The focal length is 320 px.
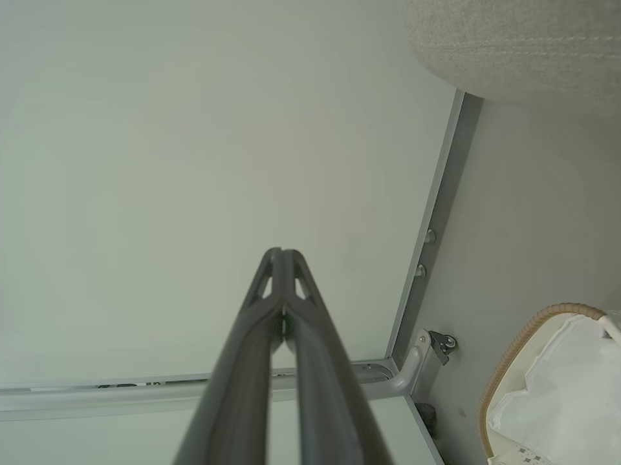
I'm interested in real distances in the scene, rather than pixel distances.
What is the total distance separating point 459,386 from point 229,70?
0.830 metres

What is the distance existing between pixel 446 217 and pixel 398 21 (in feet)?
1.459

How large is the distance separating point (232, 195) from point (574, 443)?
2.118 feet

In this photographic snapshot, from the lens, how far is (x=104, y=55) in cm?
47.6

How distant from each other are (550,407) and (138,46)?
2.673 ft

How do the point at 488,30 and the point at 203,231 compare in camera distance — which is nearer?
the point at 488,30

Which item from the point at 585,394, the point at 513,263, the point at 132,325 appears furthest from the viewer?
the point at 132,325

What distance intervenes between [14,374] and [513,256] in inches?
46.97

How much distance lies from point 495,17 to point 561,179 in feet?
1.369

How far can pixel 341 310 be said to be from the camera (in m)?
0.845

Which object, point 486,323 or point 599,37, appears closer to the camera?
point 599,37

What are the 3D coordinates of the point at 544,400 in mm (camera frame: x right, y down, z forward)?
(314, 226, 451)

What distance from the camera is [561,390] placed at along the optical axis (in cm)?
43.9

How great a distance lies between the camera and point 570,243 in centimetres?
50.7

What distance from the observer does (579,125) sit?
48.8cm

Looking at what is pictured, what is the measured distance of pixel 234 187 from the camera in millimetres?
628

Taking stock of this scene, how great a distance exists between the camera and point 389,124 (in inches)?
24.97

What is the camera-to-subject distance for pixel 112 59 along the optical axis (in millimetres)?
481

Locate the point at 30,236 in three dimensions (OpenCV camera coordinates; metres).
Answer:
(-0.567, 0.008, 0.569)

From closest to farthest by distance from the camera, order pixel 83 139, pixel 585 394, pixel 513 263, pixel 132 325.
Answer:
pixel 585 394
pixel 83 139
pixel 513 263
pixel 132 325

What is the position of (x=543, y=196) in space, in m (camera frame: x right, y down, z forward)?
(0.375, -0.058, 0.551)

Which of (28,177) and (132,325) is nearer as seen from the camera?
(28,177)

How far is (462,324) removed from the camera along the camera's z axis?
0.752 metres
